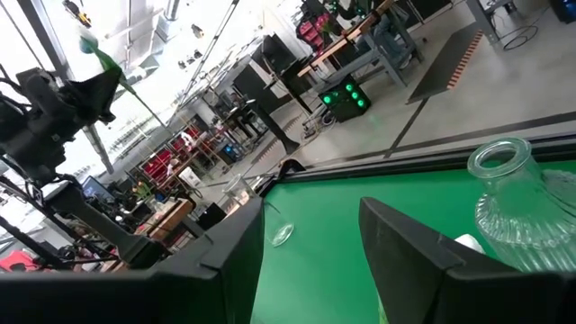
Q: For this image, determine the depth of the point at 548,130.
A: 1.45m
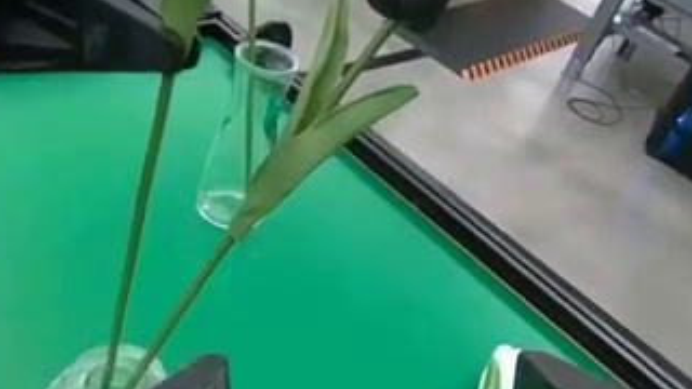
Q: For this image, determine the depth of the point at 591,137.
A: 2.97m
